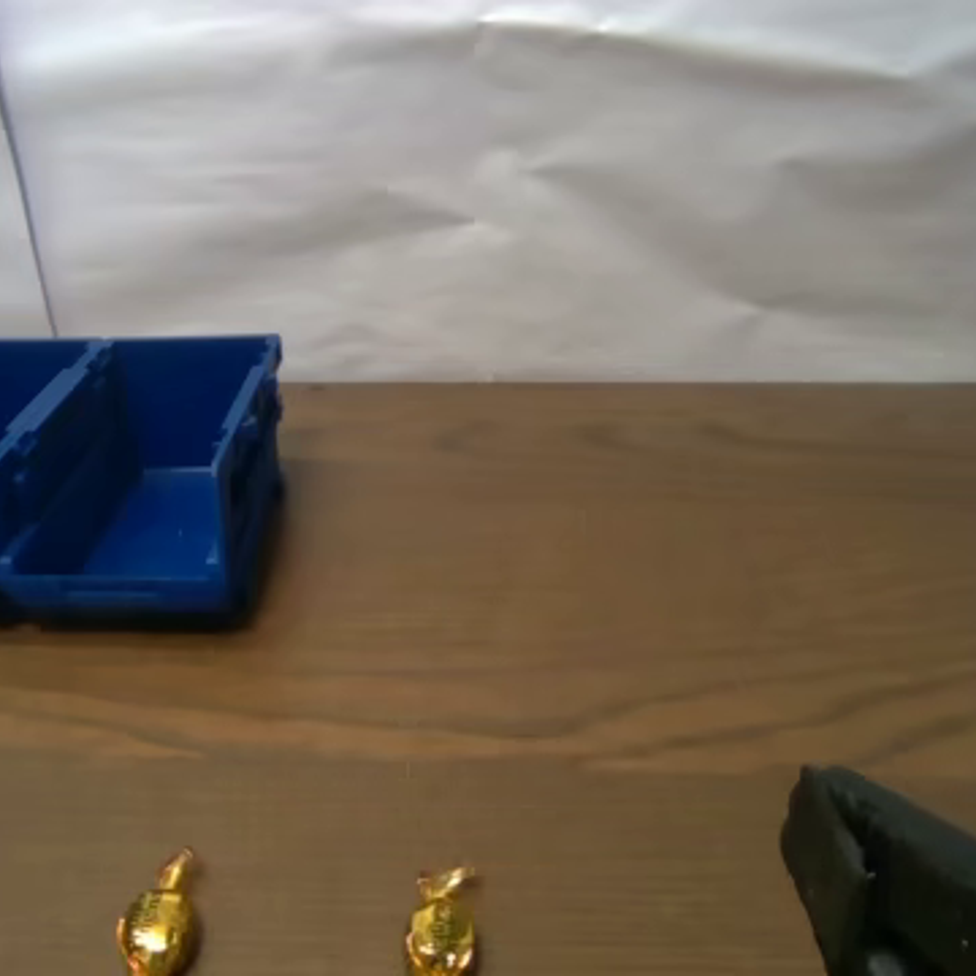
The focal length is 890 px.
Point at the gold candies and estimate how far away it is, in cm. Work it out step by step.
Position in the image: (164, 920)
Edges: (126, 912), (193, 912)
Span in pixels = 193 - 126 = 67 px
Actual span ≈ 2.0 cm
Distance = focal length * actual span / span in pixels = 890 * 2.0 / 67 = 26.6 cm
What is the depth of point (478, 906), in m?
0.274
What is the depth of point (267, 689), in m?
0.360
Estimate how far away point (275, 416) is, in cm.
45.0
